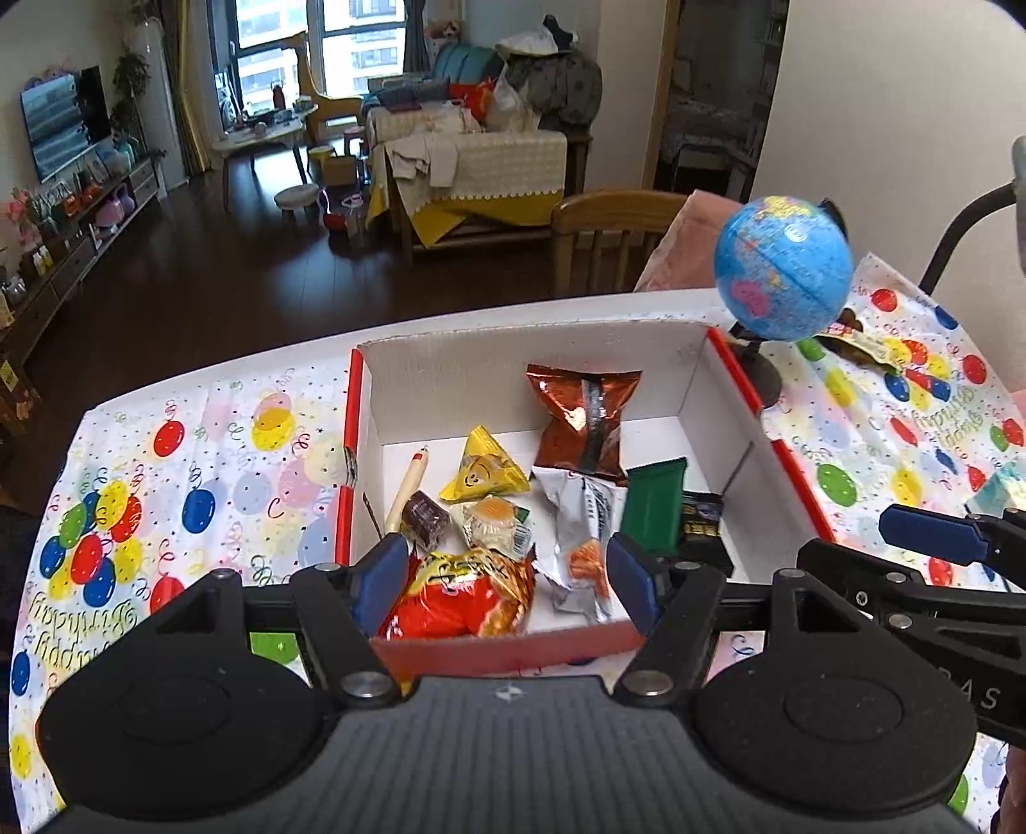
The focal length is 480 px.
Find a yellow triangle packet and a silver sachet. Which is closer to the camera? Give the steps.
Yellow triangle packet: at (485, 475), depth ≈ 35.9 cm
Silver sachet: at (578, 539), depth ≈ 31.4 cm
Compare the depths: 31.4 < 35.9
Closer to the camera: silver sachet
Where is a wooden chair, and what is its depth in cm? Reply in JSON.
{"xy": [620, 212], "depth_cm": 78.2}
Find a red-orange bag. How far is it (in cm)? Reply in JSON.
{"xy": [469, 597], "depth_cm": 25.3}
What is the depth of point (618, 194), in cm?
76.3
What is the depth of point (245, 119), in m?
2.67
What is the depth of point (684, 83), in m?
3.84
